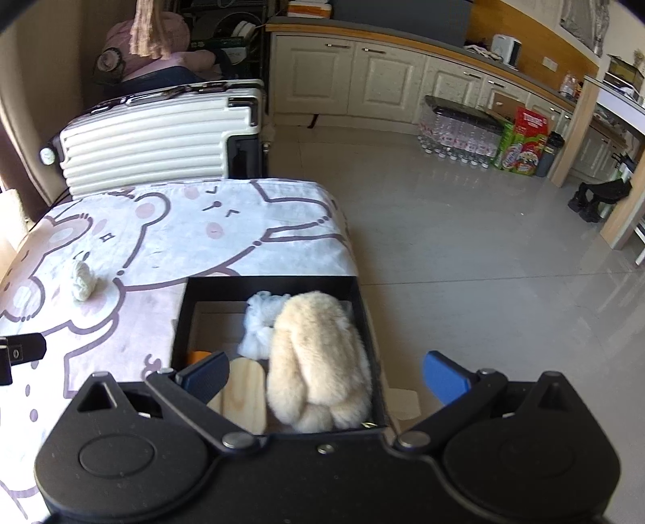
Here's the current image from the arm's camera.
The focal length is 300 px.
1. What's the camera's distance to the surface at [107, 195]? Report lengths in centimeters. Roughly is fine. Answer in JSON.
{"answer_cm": 52}
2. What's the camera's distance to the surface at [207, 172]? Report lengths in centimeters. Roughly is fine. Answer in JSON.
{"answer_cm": 57}
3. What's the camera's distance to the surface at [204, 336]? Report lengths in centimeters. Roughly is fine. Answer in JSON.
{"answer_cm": 34}
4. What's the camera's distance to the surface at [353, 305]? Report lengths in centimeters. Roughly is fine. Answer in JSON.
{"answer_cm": 36}
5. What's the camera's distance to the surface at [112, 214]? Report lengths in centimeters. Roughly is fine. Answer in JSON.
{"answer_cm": 49}
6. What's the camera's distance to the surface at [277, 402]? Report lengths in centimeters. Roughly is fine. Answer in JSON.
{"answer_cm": 27}
